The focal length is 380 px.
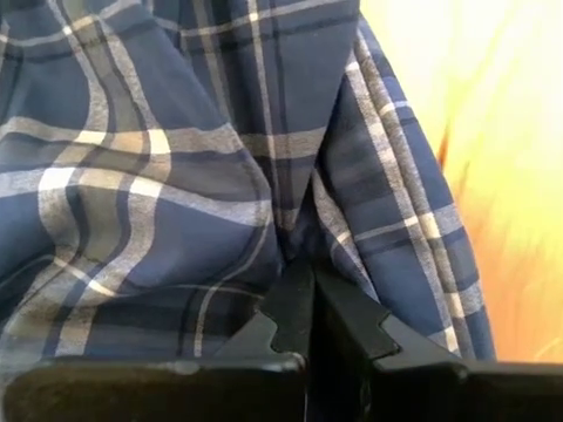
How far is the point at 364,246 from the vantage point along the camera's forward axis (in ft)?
0.30

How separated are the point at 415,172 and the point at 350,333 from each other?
42mm

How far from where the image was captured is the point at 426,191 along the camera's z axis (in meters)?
0.09

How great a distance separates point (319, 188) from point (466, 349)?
52 millimetres

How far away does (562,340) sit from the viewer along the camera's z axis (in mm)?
91

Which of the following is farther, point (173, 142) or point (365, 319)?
point (173, 142)

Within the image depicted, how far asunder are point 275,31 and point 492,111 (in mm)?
54

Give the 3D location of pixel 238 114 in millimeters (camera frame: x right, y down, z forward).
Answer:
(-11, -25, 96)

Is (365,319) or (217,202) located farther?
(217,202)

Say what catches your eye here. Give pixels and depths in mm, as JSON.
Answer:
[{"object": "plaid shirt", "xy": [290, 251], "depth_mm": 100}]

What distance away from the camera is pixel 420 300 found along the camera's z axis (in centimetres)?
8.9

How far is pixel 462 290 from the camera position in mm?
90

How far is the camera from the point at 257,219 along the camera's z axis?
0.09 m

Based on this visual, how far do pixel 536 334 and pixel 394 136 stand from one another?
5.8cm

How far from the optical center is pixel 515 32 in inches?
3.42

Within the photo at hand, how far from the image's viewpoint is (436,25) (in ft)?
0.29

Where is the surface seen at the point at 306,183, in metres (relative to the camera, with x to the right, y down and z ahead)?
(0.006, -0.007, 0.094)
